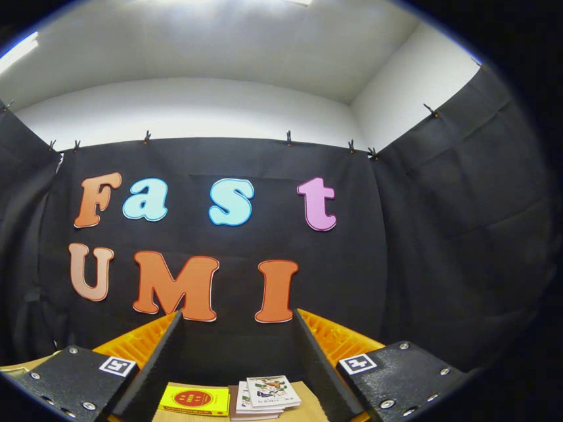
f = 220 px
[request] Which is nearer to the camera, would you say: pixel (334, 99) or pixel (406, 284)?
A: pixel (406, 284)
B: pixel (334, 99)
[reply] A
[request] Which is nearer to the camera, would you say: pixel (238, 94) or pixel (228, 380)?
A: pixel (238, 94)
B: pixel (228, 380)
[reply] B
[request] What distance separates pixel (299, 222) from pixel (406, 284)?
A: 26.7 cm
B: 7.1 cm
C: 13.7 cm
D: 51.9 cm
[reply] D
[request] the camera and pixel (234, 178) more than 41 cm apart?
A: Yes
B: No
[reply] A
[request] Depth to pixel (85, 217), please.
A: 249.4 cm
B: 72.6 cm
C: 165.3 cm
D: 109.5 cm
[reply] B
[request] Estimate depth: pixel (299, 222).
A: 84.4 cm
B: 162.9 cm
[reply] A
